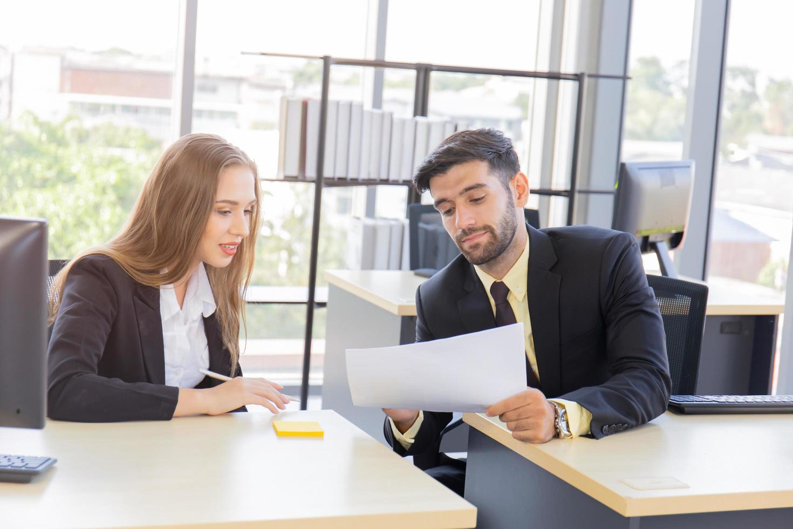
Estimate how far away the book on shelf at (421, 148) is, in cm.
383.0
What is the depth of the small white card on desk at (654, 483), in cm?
131.2
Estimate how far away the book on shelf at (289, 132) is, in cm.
363.1
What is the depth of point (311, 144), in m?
3.656
